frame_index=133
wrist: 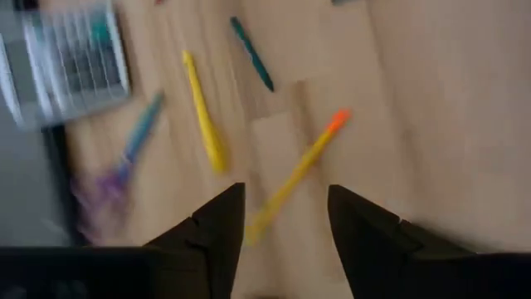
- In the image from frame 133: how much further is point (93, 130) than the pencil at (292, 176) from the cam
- Roughly 6.9 cm.
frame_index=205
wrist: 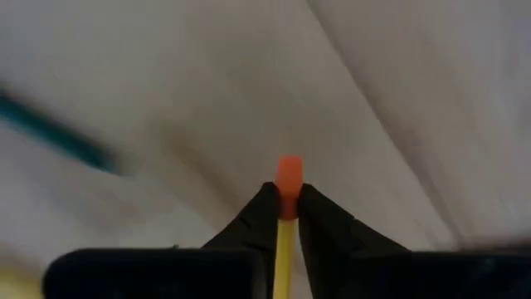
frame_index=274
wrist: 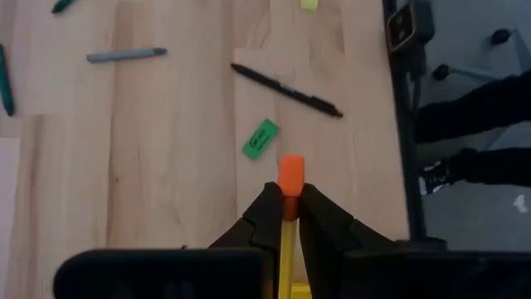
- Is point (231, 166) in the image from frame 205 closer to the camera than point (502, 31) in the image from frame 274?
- Yes.
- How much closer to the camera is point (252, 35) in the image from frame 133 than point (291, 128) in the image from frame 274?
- 4.3 cm.
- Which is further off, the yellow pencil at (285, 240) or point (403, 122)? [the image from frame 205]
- Point (403, 122).
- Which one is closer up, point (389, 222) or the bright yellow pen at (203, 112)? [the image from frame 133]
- Point (389, 222).
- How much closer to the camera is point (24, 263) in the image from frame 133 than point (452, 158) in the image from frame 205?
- 10.3 cm.
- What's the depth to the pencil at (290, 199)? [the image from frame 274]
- Roughly 9.8 cm.
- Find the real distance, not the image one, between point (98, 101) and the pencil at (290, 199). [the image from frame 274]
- Roughly 29.4 cm.
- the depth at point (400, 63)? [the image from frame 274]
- Roughly 33.3 cm.
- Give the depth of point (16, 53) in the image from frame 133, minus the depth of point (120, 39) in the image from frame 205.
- 21.3 cm.
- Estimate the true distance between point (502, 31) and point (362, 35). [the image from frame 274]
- Roughly 144.1 cm.
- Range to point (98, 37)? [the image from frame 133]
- Roughly 31.2 cm.
